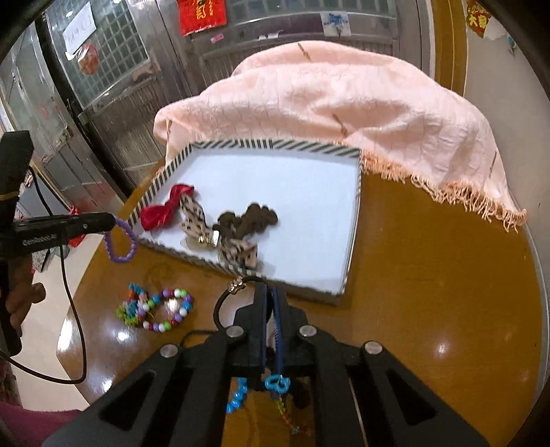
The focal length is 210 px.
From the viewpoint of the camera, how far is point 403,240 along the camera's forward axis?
0.735 feet

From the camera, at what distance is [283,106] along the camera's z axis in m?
0.322

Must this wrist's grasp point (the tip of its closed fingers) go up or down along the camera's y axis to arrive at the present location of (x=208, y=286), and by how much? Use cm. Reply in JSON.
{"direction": "down", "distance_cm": 2.6}

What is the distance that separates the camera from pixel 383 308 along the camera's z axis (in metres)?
0.186

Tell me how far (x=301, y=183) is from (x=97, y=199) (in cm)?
188.6

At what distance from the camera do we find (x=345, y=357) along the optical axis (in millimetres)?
66

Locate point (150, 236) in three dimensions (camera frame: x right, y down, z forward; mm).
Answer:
(-191, 3, 310)

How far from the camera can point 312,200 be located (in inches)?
11.13

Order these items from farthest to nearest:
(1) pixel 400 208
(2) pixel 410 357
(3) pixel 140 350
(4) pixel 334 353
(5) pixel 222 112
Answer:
(5) pixel 222 112
(1) pixel 400 208
(3) pixel 140 350
(2) pixel 410 357
(4) pixel 334 353

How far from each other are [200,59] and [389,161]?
667 mm

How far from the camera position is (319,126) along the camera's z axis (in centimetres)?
34.0

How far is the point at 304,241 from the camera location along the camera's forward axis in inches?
9.85

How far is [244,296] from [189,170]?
11.38 inches

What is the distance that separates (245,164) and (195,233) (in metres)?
0.166

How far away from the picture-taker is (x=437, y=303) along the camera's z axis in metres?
0.168

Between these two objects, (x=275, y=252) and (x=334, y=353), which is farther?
(x=275, y=252)

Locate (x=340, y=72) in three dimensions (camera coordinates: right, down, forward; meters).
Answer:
(0.157, -0.342, 0.325)

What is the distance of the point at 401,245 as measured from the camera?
0.725 ft

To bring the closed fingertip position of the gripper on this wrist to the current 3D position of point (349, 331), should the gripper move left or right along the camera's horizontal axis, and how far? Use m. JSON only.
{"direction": "right", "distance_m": 0.082}

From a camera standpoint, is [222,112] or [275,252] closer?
[275,252]

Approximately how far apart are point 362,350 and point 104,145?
1473 mm

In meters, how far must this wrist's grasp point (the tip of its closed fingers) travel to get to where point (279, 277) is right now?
0.103

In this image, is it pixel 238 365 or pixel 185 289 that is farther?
pixel 185 289

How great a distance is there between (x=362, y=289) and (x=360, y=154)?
191 millimetres

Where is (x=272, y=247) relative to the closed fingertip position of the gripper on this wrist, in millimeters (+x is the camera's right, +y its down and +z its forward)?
(7, -21, 125)

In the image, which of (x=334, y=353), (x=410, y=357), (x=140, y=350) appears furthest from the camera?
(x=140, y=350)

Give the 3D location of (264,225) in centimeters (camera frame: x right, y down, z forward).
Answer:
(-0.2, -1.2, 26.3)
